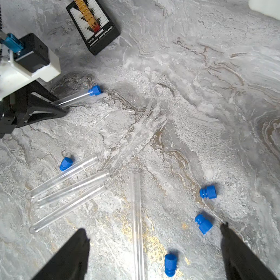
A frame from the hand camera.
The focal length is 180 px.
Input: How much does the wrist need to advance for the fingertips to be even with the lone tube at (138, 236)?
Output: Estimated 111 millimetres.
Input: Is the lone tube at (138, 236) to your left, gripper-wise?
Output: yes
